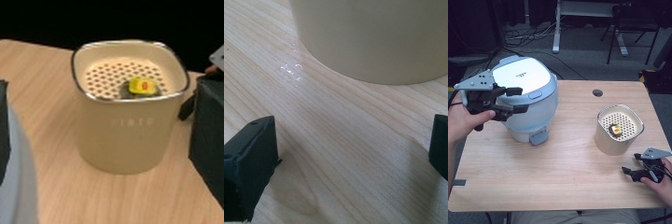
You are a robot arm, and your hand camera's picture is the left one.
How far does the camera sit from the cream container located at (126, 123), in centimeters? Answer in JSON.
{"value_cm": 42.1}
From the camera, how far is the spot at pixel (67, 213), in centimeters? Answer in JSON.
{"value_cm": 43.0}
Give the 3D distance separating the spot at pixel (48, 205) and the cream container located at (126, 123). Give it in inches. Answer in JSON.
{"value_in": 5.6}
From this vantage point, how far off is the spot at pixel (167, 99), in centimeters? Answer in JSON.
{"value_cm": 40.9}
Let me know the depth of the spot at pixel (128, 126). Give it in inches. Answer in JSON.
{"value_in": 16.8}
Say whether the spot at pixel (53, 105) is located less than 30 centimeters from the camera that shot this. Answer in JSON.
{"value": false}
